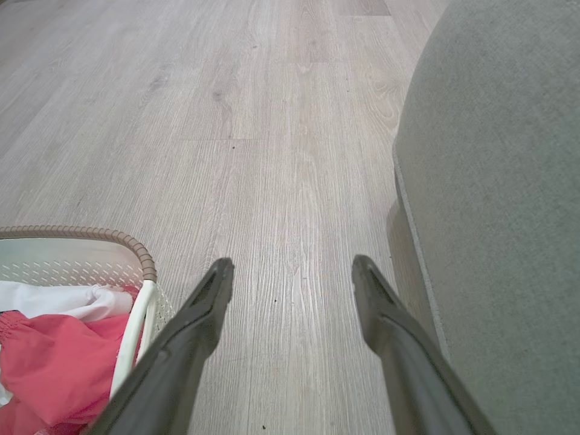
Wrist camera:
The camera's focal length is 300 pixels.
- Camera distance of the boards at column 241, row 90? Roughly is fine.
- 73 cm
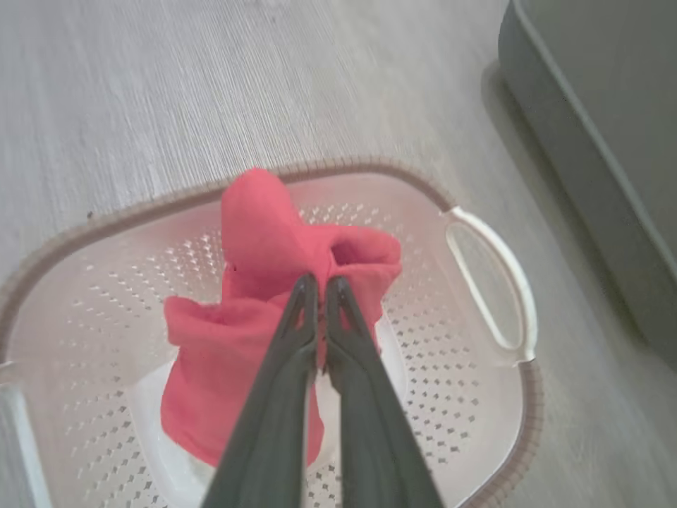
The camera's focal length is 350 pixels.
- Camera distance of the spot at column 426, row 318? Roughly is fine.
- 30 cm
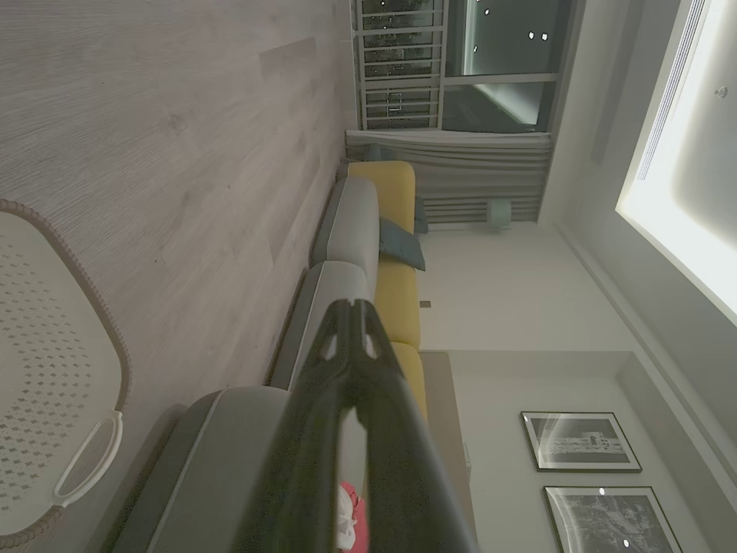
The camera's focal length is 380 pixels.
- Camera distance of the spot at column 693, row 84? Roughly is fine.
- 285 cm
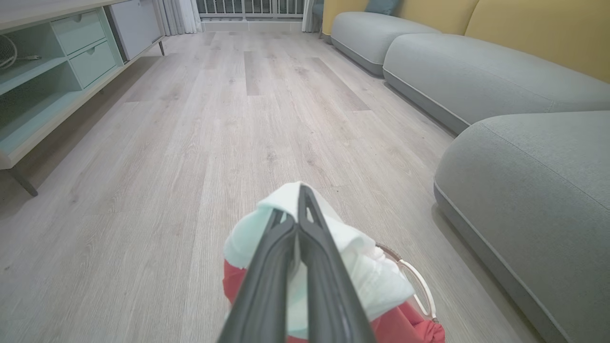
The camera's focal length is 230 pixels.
- Camera distance of the spot at column 97, row 327? Roughly is fine.
- 51 cm
